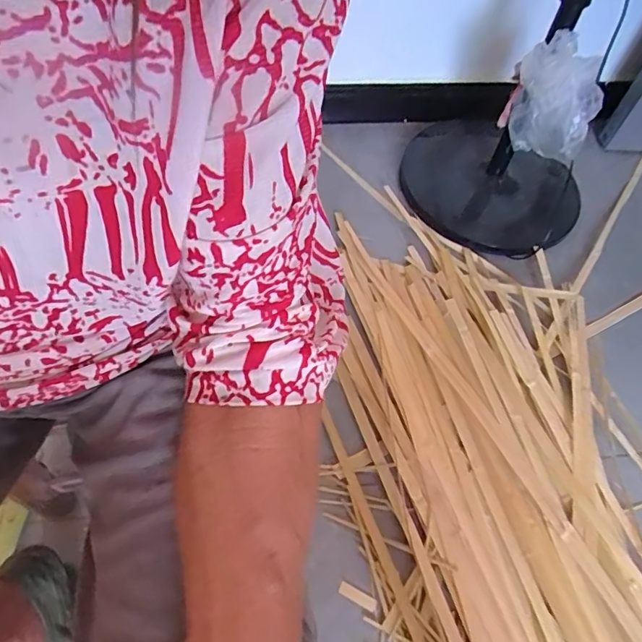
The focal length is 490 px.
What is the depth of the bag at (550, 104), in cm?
86.3
